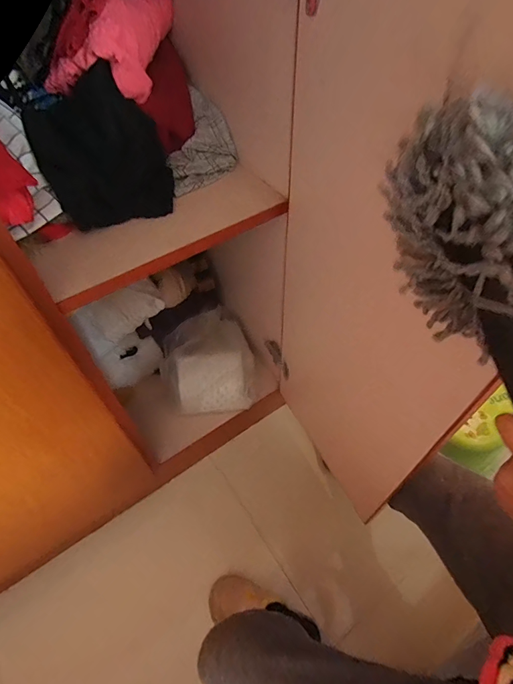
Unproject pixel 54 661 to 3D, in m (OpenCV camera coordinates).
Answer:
(-0.570, 0.903, 1.065)

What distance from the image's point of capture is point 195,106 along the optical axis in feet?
2.209

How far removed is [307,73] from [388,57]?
0.119 m

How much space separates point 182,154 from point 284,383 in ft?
1.880

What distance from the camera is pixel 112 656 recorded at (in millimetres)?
1200

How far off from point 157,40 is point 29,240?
39.6 centimetres

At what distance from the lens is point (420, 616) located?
1.199 metres

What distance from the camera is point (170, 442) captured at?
1034mm

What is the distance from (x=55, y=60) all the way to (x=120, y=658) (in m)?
1.580

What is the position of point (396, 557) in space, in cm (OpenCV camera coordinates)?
(46.5, 71.6, 125.1)

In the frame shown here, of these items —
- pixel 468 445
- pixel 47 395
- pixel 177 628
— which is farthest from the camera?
pixel 177 628

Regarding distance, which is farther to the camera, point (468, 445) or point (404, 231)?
point (468, 445)

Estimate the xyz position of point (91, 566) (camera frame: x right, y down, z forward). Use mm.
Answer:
(-545, 741, 1244)

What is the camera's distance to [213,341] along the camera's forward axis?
1.072 m

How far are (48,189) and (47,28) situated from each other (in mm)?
222

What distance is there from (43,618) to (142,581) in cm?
34.6

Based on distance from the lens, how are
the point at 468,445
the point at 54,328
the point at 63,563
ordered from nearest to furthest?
1. the point at 54,328
2. the point at 468,445
3. the point at 63,563

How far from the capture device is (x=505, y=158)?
0.221 m

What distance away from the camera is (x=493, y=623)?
474mm

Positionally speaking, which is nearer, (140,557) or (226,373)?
(226,373)

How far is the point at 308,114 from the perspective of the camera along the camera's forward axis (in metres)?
0.470

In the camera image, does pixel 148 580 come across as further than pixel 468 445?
Yes

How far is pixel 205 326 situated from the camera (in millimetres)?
1068
